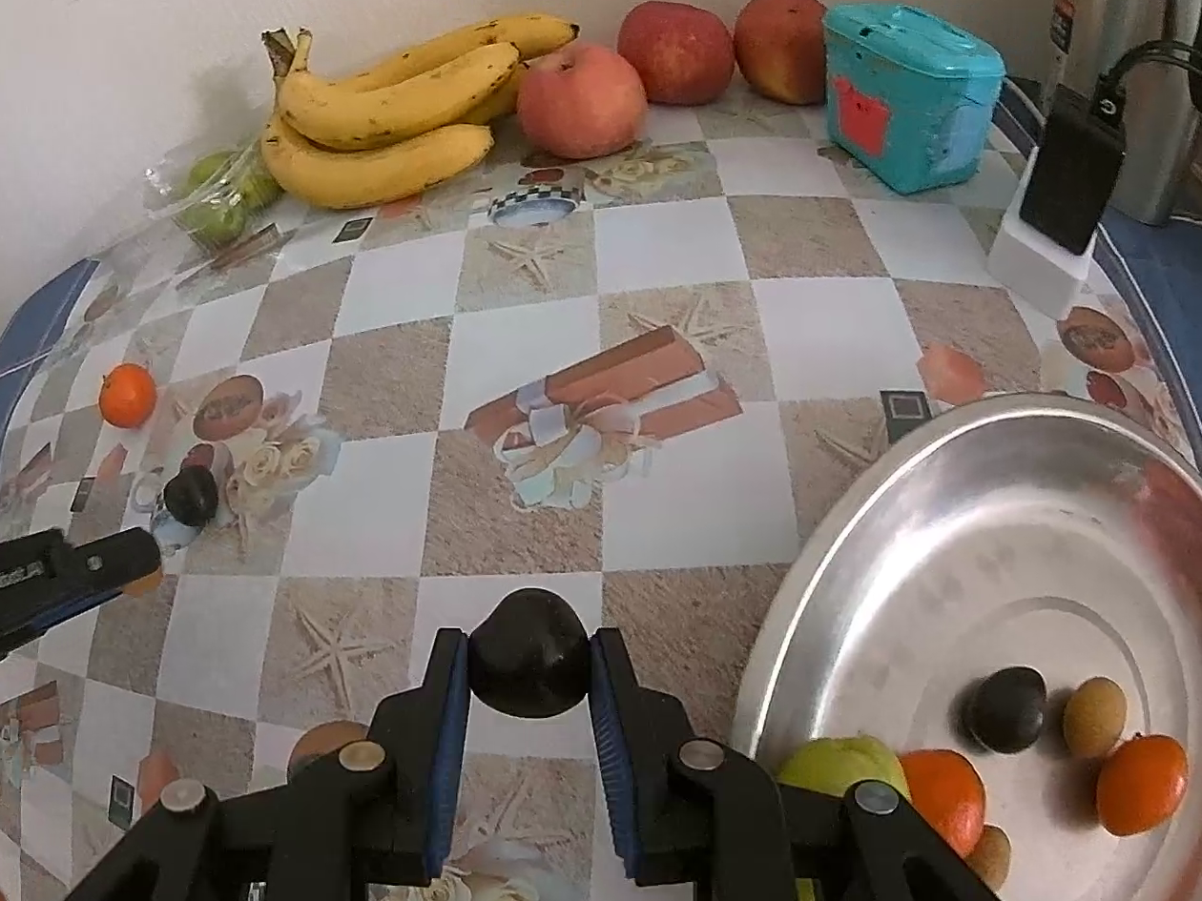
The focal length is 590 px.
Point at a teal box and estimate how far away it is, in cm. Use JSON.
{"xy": [912, 94], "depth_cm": 17.3}
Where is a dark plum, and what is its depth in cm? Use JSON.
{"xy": [530, 652], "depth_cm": 11.3}
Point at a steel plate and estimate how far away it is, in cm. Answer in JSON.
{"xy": [907, 509], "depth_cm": 15.0}
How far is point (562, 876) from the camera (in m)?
0.152
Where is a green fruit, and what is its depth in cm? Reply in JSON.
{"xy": [840, 764], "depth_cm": 10.9}
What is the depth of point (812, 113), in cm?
26.8
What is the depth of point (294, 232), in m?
0.342
